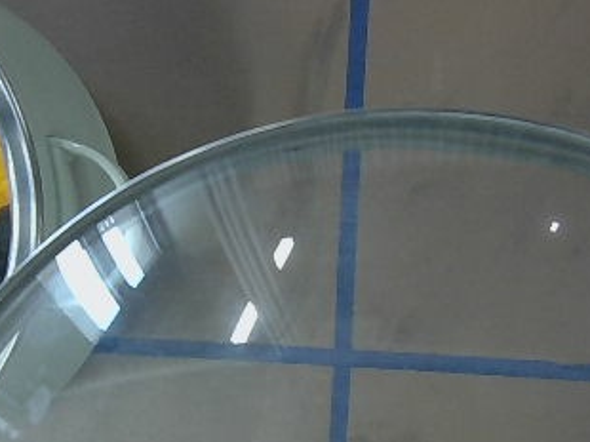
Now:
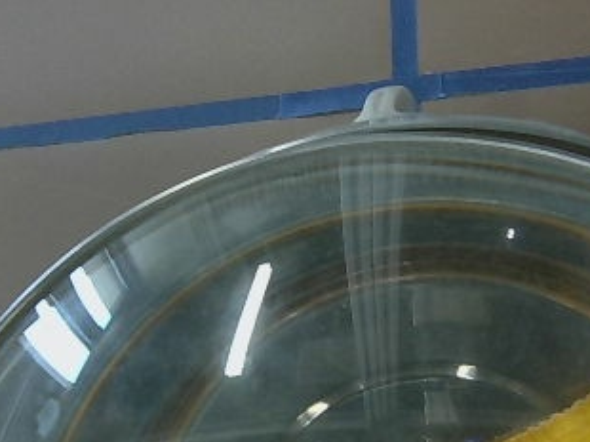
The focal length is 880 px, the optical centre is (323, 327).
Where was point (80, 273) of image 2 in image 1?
out of view
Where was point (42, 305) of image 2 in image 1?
out of view
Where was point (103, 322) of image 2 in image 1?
out of view
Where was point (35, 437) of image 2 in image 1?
out of view
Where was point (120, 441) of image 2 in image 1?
out of view
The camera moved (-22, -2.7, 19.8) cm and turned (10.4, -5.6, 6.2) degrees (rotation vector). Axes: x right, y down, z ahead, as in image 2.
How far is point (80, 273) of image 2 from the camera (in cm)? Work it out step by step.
In image 1: out of view, so can't triangulate
Estimated depth ≈ 21.2 cm
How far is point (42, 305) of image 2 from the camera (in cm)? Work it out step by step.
In image 1: out of view, so can't triangulate
Estimated depth ≈ 21.1 cm
